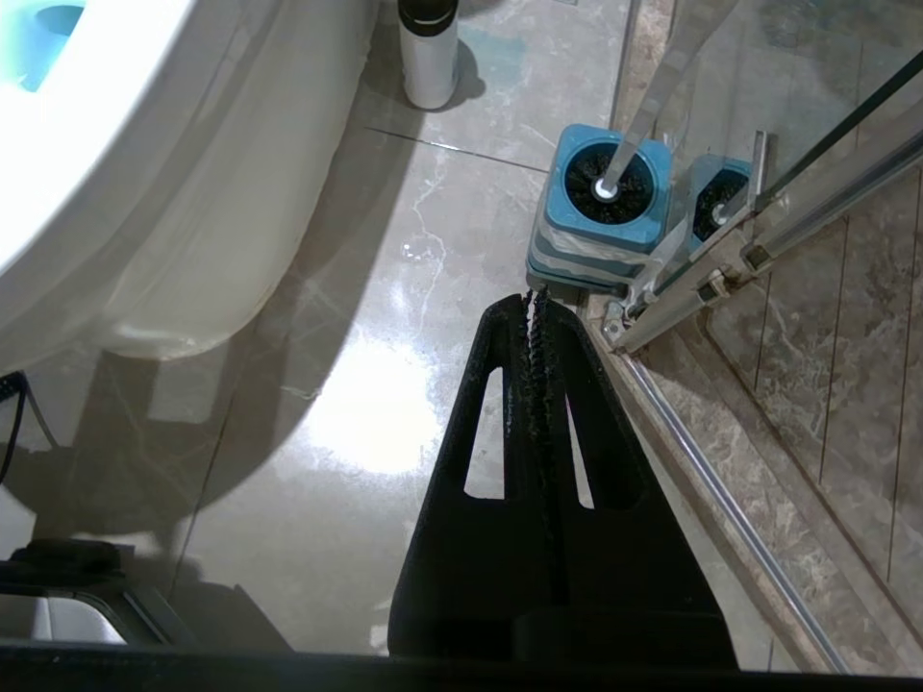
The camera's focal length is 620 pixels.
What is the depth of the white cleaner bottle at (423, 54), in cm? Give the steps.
True size ≈ 5.7 cm
Edge pixels: (402, 54), (457, 54)
Apparent size = 457 - 402 = 55 px
Depth = focal length · true size / apparent size = 620 · 5.7 / 55 = 64.3 cm
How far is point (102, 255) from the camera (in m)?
0.32
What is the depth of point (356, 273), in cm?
68.4
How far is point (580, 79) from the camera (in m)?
0.76
